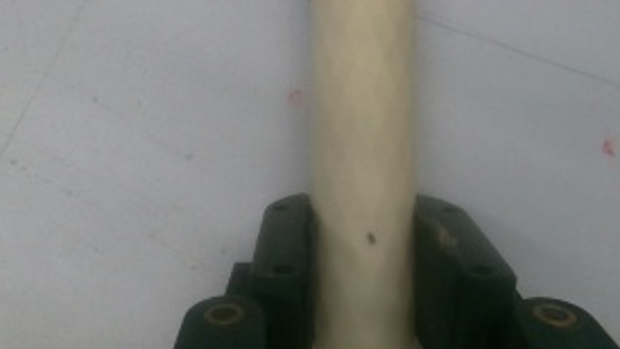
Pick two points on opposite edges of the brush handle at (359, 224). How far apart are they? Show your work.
True size ~ 1.7 cm
Endpoints: (317, 224), (412, 224)
Apparent size = 412 - 317 = 95 px
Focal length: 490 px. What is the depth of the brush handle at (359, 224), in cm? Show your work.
Depth = focal length * true size / apparent size = 490 * 1.7 / 95 = 8.8 cm
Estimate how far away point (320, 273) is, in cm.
8.8
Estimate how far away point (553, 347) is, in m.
0.063
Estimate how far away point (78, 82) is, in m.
0.123
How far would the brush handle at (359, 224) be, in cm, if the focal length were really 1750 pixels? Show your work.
Depth = focal length * true size / apparent size = 1750 * 1.7 / 95 = 31.3 cm
